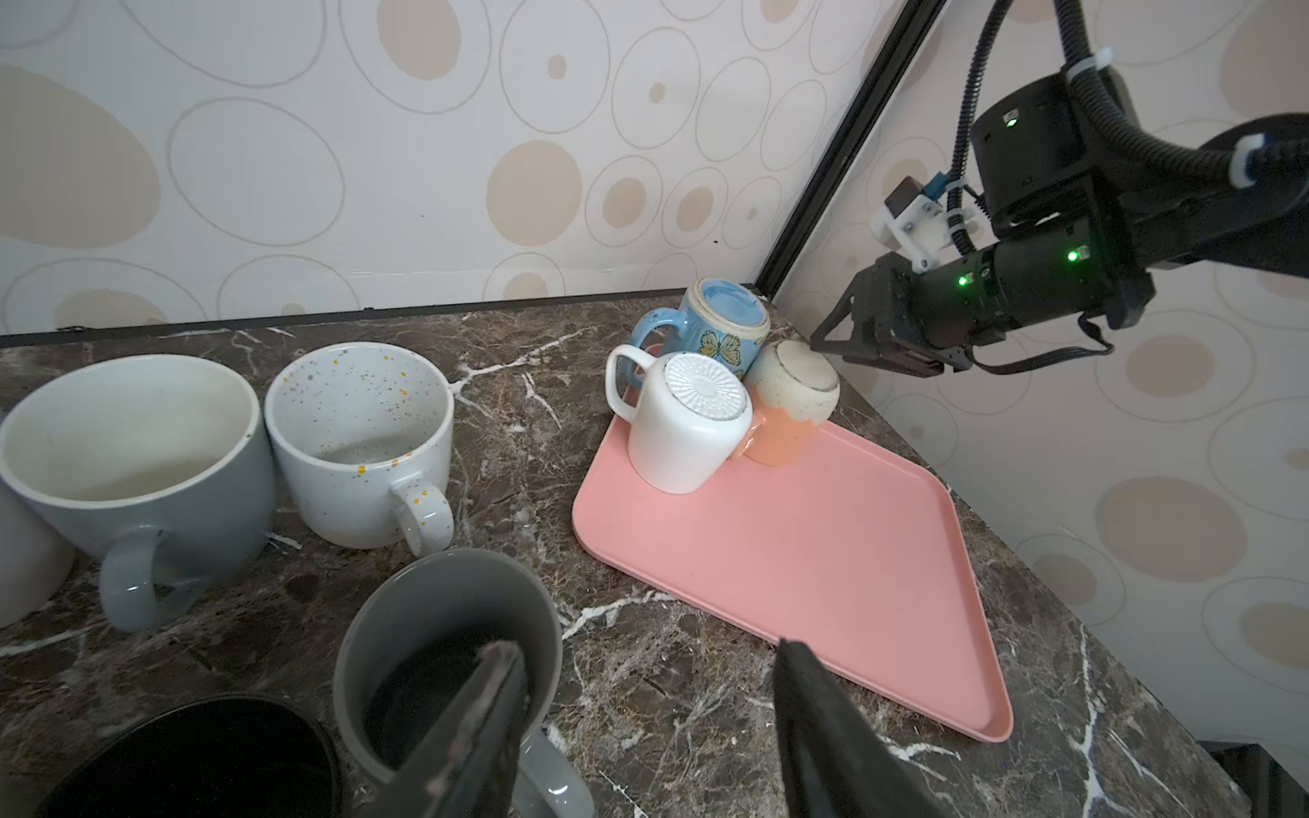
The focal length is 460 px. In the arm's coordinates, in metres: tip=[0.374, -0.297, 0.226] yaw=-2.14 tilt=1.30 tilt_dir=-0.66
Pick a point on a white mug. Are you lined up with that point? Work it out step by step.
White mug: pixel (361, 401)
Going straight down, the gripper lands at: (545, 790)
Error right in the image ≈ -0.143 m
Error up in the image ≈ 0.190 m
Image right, in the arm's axes = (cos(yaw), sin(yaw)) = (cos(-2.14), sin(-2.14)) = (-0.539, -0.842)
Image up, in the arm's axes = (-sin(yaw), cos(yaw)) = (0.842, -0.539)
Move = error right × image right + error up × image up = -0.143 × (-0.539, -0.842) + 0.190 × (0.842, -0.539) = (0.237, 0.018) m
Target = tip + move = (0.374, -0.297) + (0.237, 0.018) = (0.611, -0.279) m
Distance to move = √(0.237² + 0.018²) = 0.238 m
Lined up (within 0.02 m)? 0.238 ≥ 0.02, so no
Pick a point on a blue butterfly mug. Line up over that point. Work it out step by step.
Blue butterfly mug: pixel (716, 325)
Going straight down, the gripper lands at: (545, 790)
Error right in the image ≈ 0.097 m
Error up in the image ≈ 0.301 m
Image right, in the arm's axes = (cos(yaw), sin(yaw)) = (cos(-2.14), sin(-2.14)) = (-0.539, -0.842)
Image up, in the arm's axes = (-sin(yaw), cos(yaw)) = (0.842, -0.539)
Move = error right × image right + error up × image up = 0.097 × (-0.539, -0.842) + 0.301 × (0.842, -0.539) = (0.201, -0.244) m
Target = tip + move = (0.374, -0.297) + (0.201, -0.244) = (0.575, -0.541) m
Distance to move = √(0.201² + (-0.244)²) = 0.316 m
Lined up before the move (within 0.02 m)? 0.316 ≥ 0.02, so no
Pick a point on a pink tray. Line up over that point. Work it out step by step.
Pink tray: pixel (815, 552)
Going straight down, the gripper lands at: (545, 790)
Error right in the image ≈ 0.234 m
Error up in the image ≈ 0.185 m
Image right, in the arm's axes = (cos(yaw), sin(yaw)) = (cos(-2.14), sin(-2.14)) = (-0.539, -0.842)
Image up, in the arm's axes = (-sin(yaw), cos(yaw)) = (0.842, -0.539)
Move = error right × image right + error up × image up = 0.234 × (-0.539, -0.842) + 0.185 × (0.842, -0.539) = (0.030, -0.297) m
Target = tip + move = (0.374, -0.297) + (0.030, -0.297) = (0.404, -0.594) m
Distance to move = √(0.030² + (-0.297)²) = 0.299 m
Lined up before the move (within 0.02 m)? 0.299 ≥ 0.02, so no
